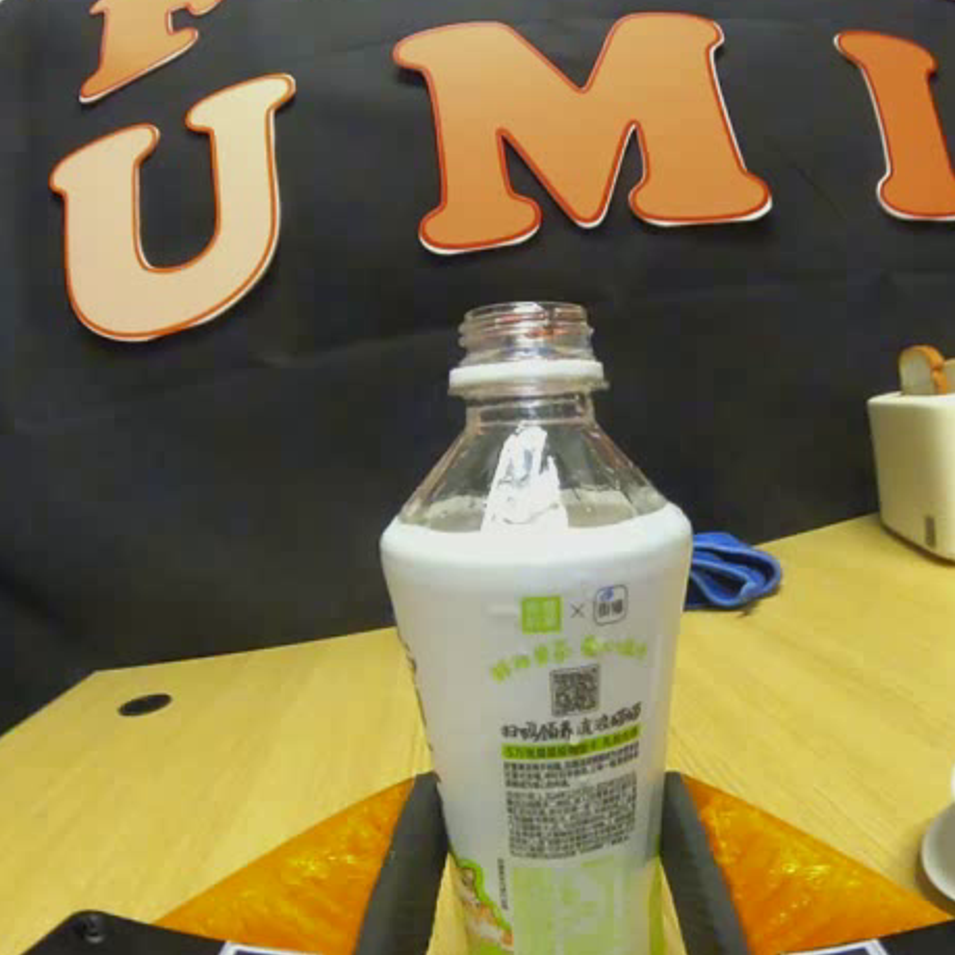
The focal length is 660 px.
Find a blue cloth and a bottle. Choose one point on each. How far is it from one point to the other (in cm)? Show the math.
Blue cloth: pixel (737, 571), depth ≈ 51.2 cm
Bottle: pixel (533, 544), depth ≈ 10.0 cm
Gap across the image ≈ 16.6 cm
Depth gap = 51.2 − 10.0 = 41.2 cm
Distance = √(gap across the image² + depth gap²) = √(16.6² + 41.2²) = 44.4 cm
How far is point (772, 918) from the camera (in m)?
0.08
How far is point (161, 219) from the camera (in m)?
0.55
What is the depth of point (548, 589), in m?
0.10
